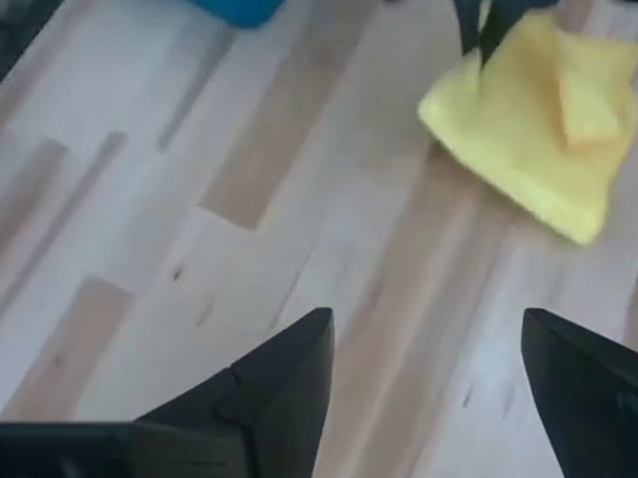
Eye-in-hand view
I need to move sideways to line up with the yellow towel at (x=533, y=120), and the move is 9 centimetres right.
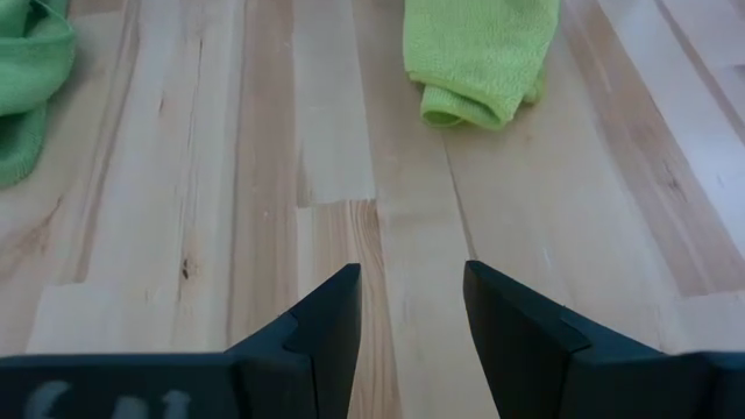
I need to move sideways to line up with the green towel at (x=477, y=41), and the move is 5 centimetres right.
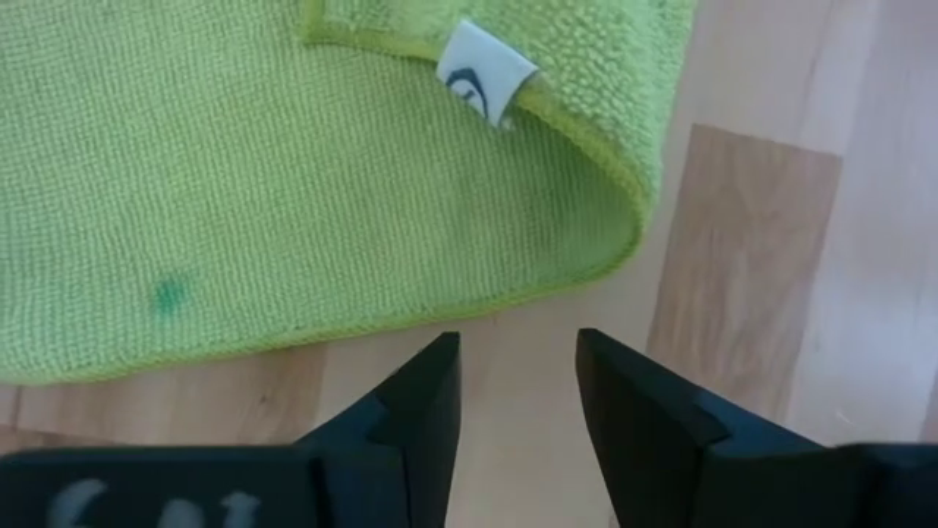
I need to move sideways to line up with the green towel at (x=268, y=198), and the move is 6 centimetres left.
